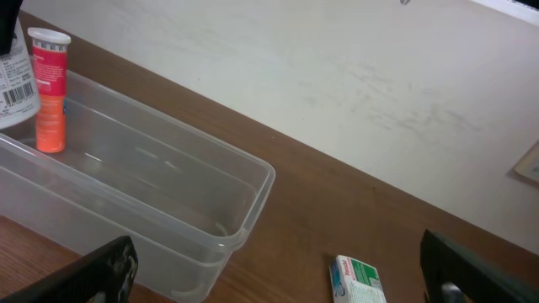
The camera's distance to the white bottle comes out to 24.0 centimetres.
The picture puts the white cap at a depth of 27.0 centimetres.
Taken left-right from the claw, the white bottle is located 22.0 centimetres left.
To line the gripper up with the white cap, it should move 22.2 centimetres left and 6.4 centimetres up.
